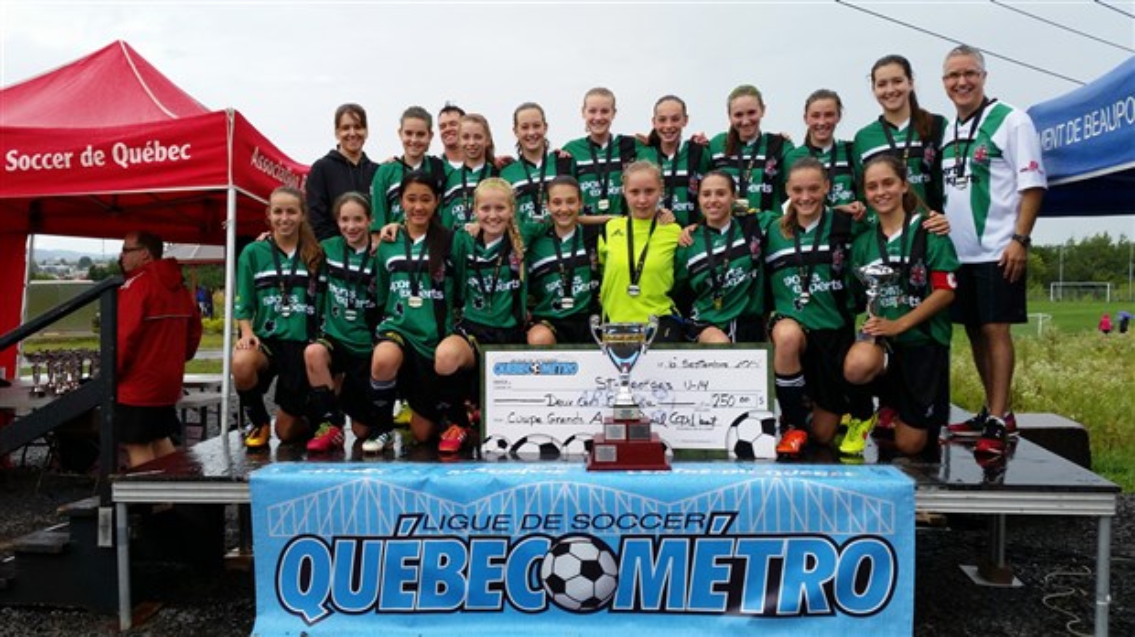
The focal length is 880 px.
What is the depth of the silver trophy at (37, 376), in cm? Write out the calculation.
Edges: (36, 351), (40, 396)
True size: about 37.4 cm
Size in the image = sqrt((40 - 36)^2 + (396 - 351)^2) = 45 px
Depth = focal length * true size / size in the image = 880 * 37.4 / 45 = 731.4 cm
